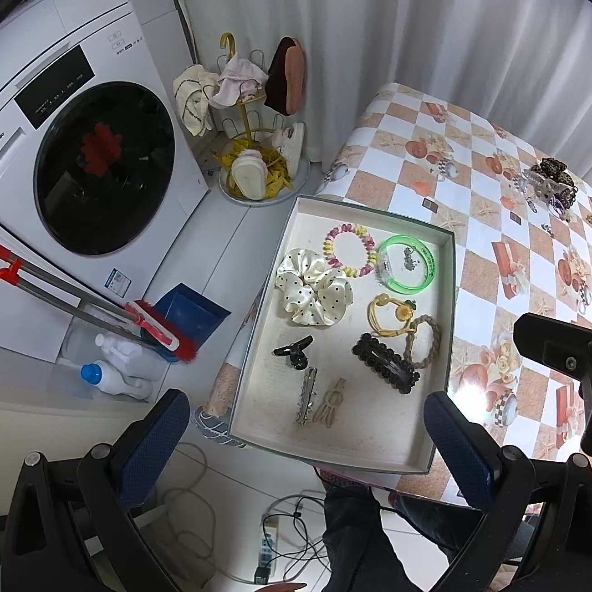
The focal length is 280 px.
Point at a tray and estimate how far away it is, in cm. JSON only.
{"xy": [376, 432], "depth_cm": 27.8}
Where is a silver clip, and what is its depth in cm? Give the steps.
Location: (308, 393)
Edge pixels: (302, 425), (313, 367)
Span in the image = √((313 - 302)² + (425 - 367)²) = 59 px
Real span ≈ 6.3 cm
Distance = focal length × real span / span in the image = 280 × 6.3 / 59 = 29.9 cm
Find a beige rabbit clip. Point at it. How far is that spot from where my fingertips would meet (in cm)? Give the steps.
Where the fingertips would meet: at (304, 384), depth ≈ 13.1 cm
Beige rabbit clip: at (333, 397), depth ≈ 29.1 cm
Forward = object depth - fingertip depth = 29.1 - 13.1 = 16.0 cm
Right of the fingertips ≈ 3.1 cm
Down from the fingertips ≈ 5.8 cm
Distance = √(forward² + right² + down²) = √(16.0² + 3.1² + 5.8²) = 17.3 cm
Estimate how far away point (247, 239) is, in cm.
102.3
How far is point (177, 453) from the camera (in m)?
0.787
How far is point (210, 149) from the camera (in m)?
1.182
